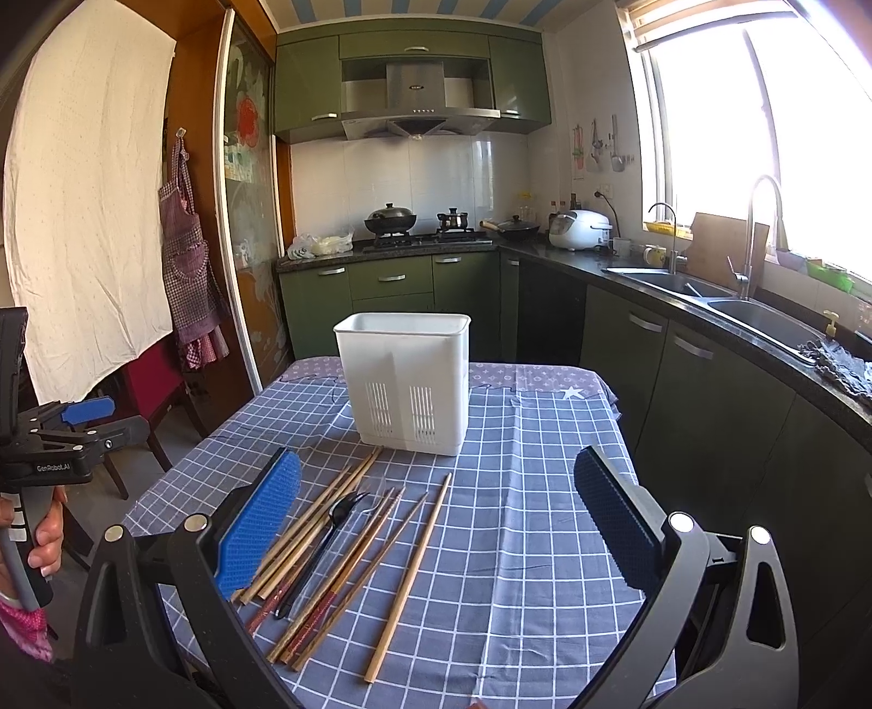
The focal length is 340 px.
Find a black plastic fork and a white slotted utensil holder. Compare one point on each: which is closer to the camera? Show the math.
Black plastic fork: at (322, 546), depth ≈ 27.0 cm
White slotted utensil holder: at (406, 377), depth ≈ 35.3 cm
Depths: 27.0 < 35.3
Closer: black plastic fork
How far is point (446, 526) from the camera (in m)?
0.297
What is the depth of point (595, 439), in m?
0.390
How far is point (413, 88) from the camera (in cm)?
157.6
